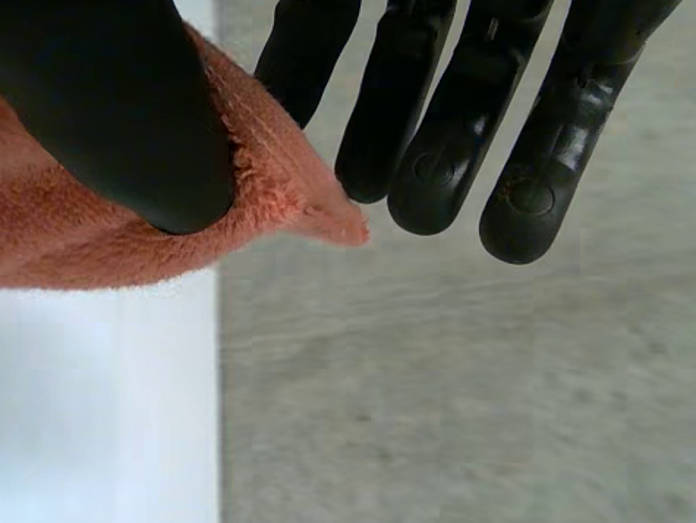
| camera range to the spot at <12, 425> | 13.2 inches |
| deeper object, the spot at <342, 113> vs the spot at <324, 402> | The spot at <342, 113> |
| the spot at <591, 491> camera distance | 19.2 inches |
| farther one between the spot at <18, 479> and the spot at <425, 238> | The spot at <425, 238> |
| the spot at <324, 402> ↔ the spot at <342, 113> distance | 13.6 inches |
